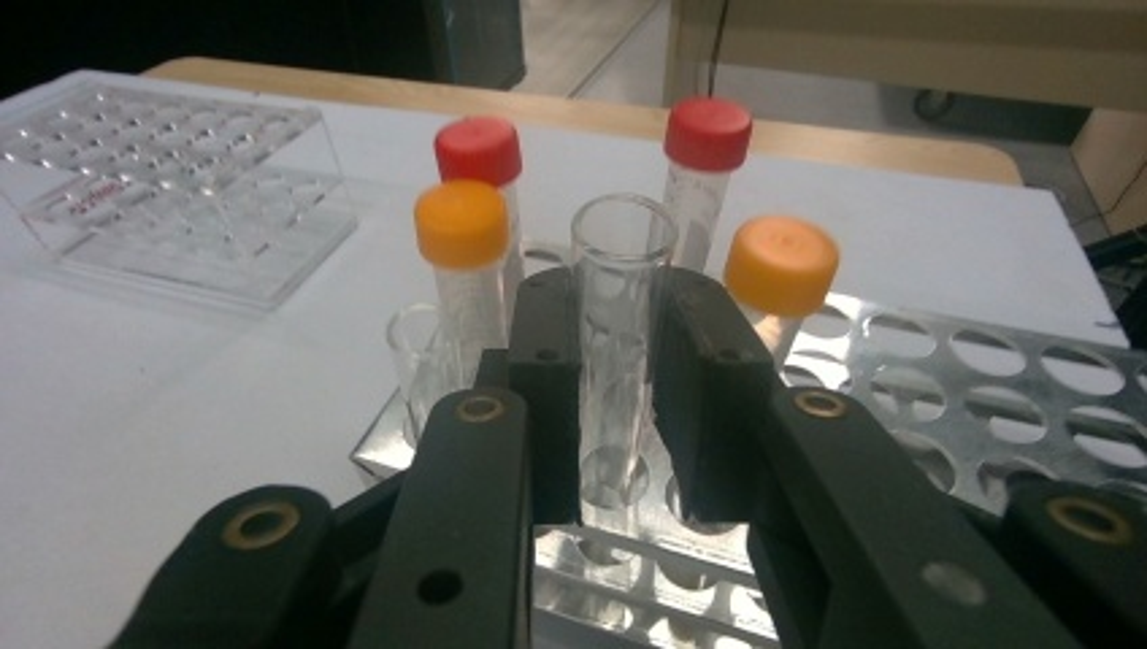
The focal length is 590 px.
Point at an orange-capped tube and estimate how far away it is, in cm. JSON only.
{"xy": [783, 263], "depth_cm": 11.1}
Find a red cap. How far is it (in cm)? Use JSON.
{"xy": [710, 123], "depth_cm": 14.3}
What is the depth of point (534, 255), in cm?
20.8
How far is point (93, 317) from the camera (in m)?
0.299
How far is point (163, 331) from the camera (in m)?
0.290
